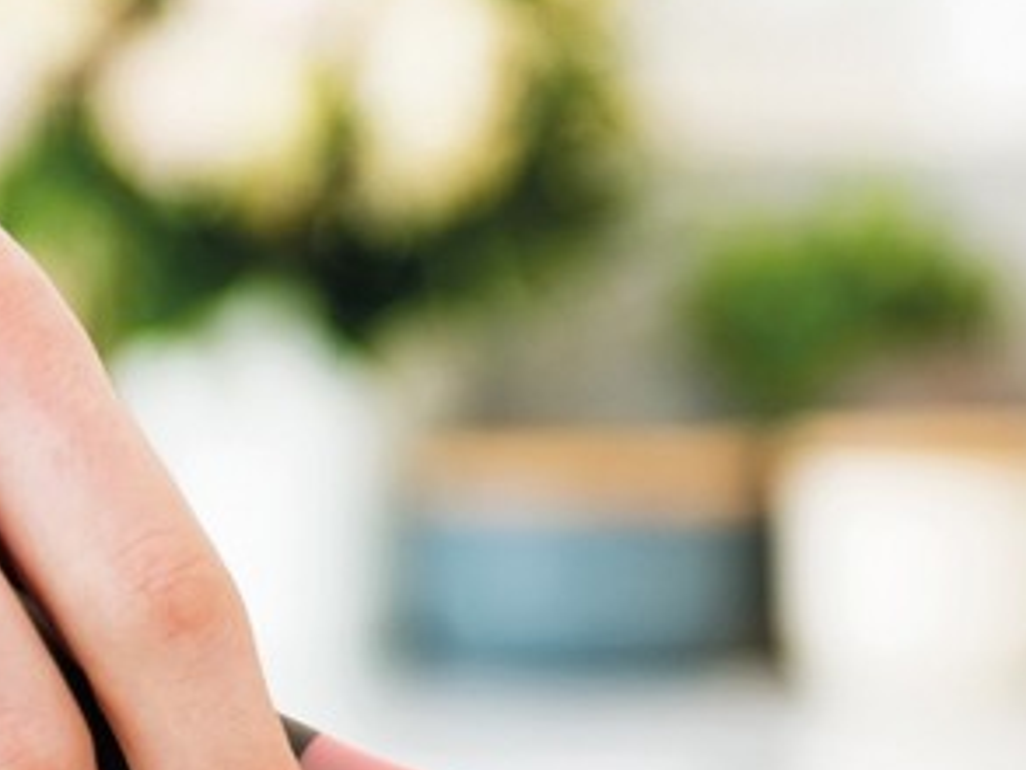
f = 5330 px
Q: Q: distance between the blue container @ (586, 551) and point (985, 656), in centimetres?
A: My estimate is 15.8 centimetres.
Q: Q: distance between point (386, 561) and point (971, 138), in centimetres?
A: My estimate is 31.2 centimetres.
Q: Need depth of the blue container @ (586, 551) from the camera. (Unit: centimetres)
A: Around 202.1 centimetres.
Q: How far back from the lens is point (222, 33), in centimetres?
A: The depth is 187.4 centimetres.
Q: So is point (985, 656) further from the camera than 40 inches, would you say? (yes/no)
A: yes
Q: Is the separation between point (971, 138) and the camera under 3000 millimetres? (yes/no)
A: yes
